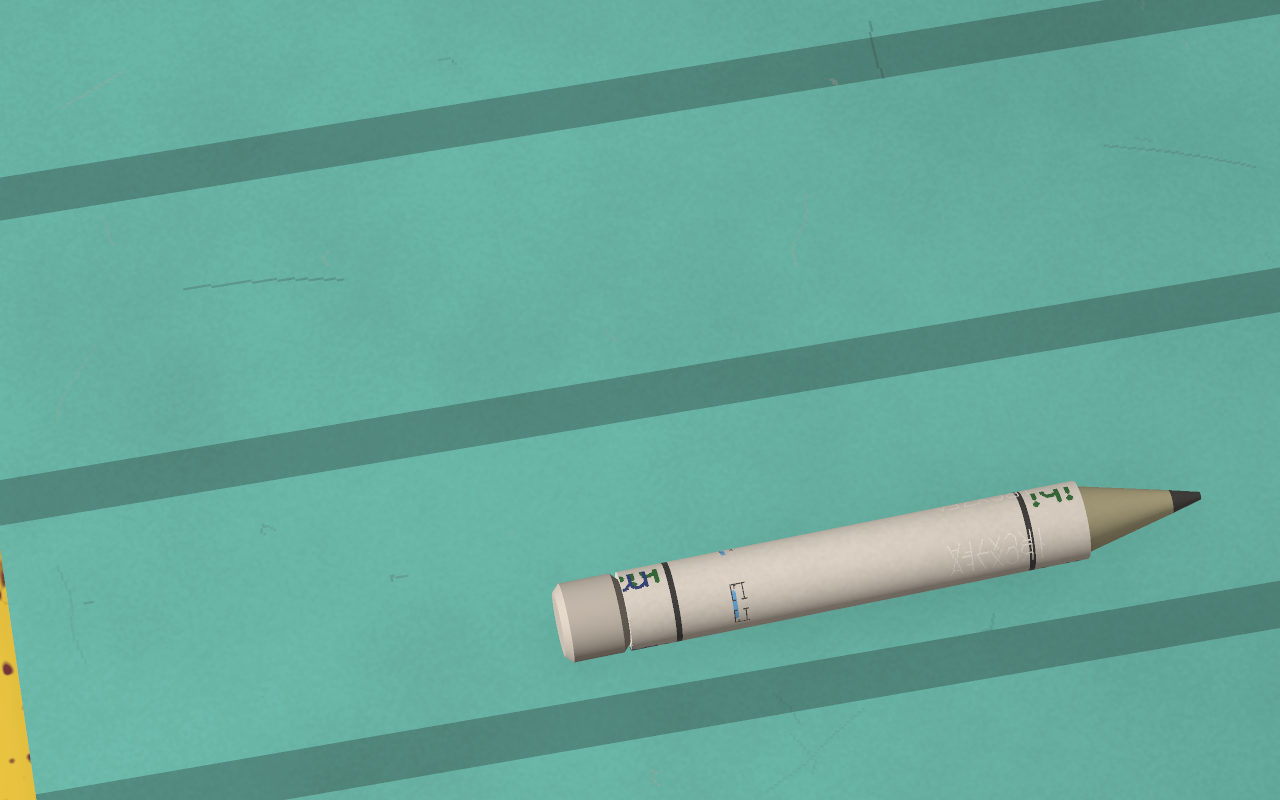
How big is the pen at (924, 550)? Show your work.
Actual size ≈ 9.1 cm
Edge pixels: (556, 624), (1200, 496)
Size in the image = √((1200 - 556)² + (624 - 496)²) = 657 px
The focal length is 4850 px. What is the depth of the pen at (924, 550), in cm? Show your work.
Distance from the camera = focal length · actual size / size in the image = 4850 · 9.1 / 657 = 67.2 cm
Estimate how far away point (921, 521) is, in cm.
65.9
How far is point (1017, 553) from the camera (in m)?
0.66
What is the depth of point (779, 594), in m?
0.66
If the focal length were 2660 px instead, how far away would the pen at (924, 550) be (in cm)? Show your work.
Distance from the camera = focal length · actual size / size in the image = 2660 · 9.1 / 657 = 36.8 cm
